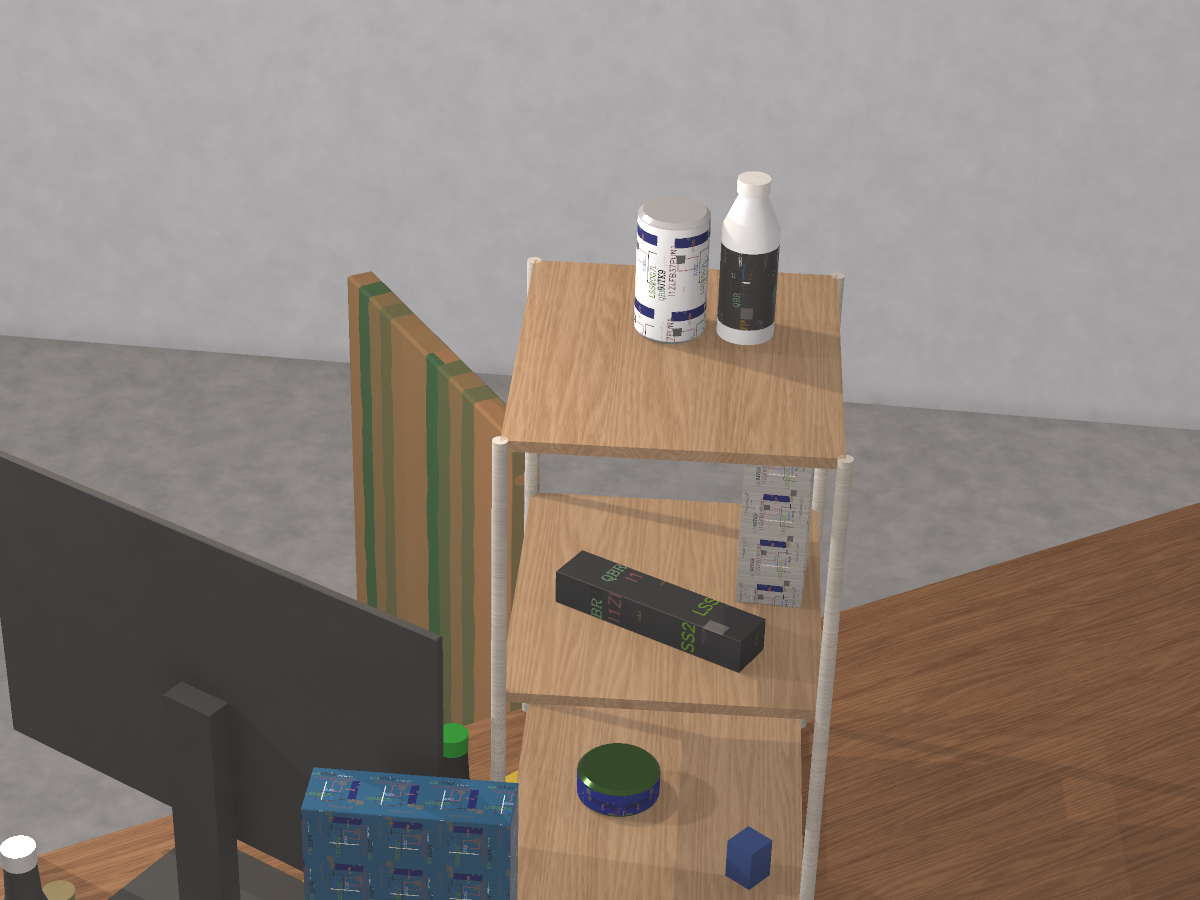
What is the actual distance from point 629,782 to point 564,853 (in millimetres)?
102

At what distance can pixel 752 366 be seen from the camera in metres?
2.24

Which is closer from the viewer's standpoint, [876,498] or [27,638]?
[27,638]

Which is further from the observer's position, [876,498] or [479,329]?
[479,329]

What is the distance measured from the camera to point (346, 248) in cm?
511.3

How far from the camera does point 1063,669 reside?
2.78 metres

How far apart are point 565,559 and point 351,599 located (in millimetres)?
405

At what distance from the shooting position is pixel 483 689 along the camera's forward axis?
3.65 metres

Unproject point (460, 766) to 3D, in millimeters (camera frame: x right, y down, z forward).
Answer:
(-128, 290, 2273)

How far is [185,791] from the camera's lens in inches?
89.33

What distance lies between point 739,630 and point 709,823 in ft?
1.03

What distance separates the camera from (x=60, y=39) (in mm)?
4948

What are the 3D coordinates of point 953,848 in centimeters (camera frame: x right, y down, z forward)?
(35.8, 40.3, 250.7)

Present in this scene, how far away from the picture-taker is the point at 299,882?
2419mm

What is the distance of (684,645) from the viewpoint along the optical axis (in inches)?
90.76

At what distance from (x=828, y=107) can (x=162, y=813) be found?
190.5 centimetres

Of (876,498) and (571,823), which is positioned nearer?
(571,823)
